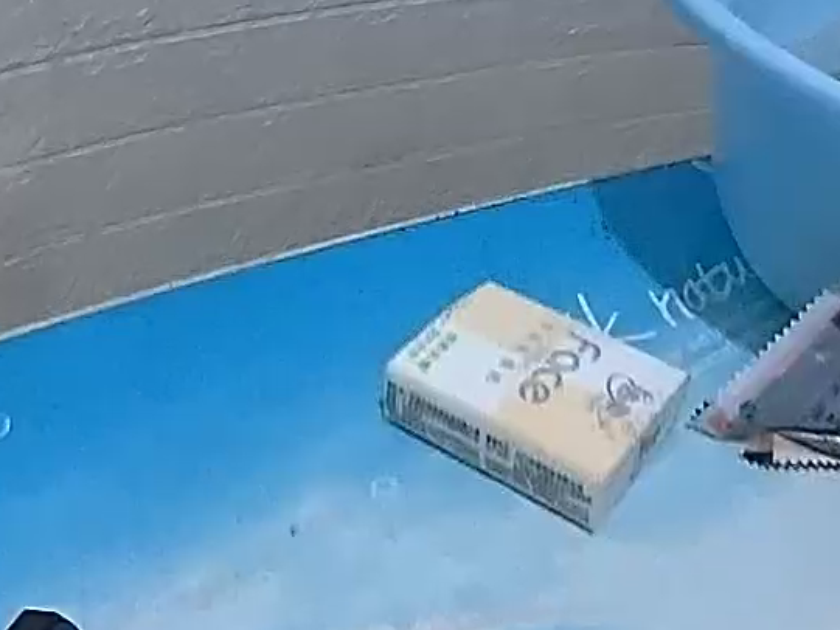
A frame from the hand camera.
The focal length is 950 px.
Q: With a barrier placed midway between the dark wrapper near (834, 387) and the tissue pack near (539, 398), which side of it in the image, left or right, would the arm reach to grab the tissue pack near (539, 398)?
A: left
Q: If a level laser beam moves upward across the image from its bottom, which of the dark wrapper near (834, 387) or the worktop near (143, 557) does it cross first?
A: the worktop
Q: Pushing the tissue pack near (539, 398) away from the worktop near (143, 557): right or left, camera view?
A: right
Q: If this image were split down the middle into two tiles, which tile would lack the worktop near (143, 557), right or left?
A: right
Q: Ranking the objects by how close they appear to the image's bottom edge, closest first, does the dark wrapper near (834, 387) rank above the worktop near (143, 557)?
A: no
